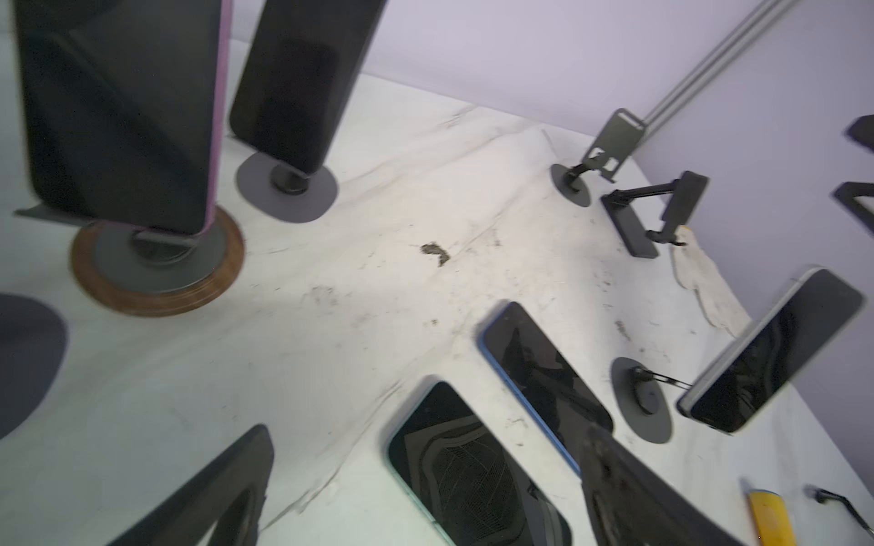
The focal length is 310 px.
Question: with the glossy black phone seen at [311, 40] stationary, does the gripper need to move left to line up with it?
Answer: yes

Question: Is the phone stand seen at [292, 196] within 20in of the gripper's fingertips by straight-line distance?
Answer: yes

Question: Vertically in the frame, which direction is the phone stand seen at [292, 196] from the glossy black phone: down or up?
Answer: down

